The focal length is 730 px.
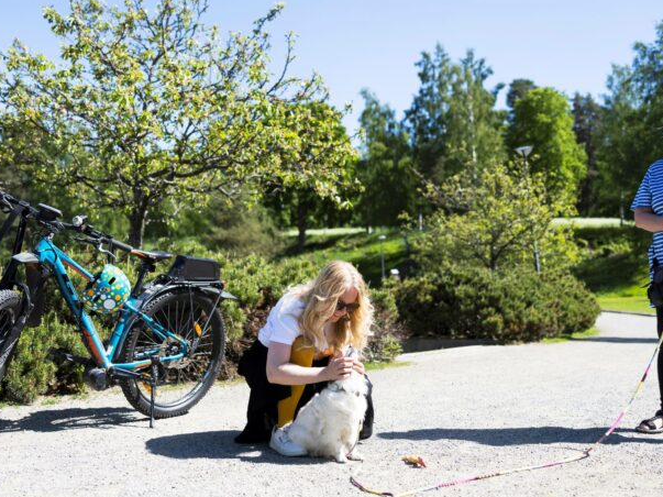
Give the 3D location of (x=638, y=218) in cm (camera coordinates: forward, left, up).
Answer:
(480, -201, 20)

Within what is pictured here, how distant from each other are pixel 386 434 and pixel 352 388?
920 mm

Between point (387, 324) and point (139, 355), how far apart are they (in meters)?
4.42

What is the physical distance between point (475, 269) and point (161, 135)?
21.2 feet

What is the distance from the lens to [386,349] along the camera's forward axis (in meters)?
8.72

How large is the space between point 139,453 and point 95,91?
18.7ft

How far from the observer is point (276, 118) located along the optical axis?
30.0 ft

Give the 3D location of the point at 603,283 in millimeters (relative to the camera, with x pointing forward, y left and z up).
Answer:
(37615, -13991, -1786)

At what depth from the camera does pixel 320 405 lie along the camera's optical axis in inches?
158

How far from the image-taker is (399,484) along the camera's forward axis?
3601mm

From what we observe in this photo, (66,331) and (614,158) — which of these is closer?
(66,331)

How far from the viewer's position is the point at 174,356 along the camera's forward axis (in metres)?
5.21

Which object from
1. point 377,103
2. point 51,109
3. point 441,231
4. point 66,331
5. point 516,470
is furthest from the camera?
point 377,103

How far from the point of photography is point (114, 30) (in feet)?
30.1

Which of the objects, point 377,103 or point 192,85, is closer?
point 192,85

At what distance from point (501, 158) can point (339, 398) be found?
4351cm

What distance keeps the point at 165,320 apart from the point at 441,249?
2186 cm

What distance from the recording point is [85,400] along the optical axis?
228 inches

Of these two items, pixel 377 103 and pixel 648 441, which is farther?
pixel 377 103

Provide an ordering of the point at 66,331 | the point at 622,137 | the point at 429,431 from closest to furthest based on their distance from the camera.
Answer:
the point at 429,431 < the point at 66,331 < the point at 622,137

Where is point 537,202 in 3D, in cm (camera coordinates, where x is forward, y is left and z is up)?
(2315, -652, 145)

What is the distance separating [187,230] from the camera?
5019 cm

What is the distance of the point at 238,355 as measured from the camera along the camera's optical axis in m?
7.22
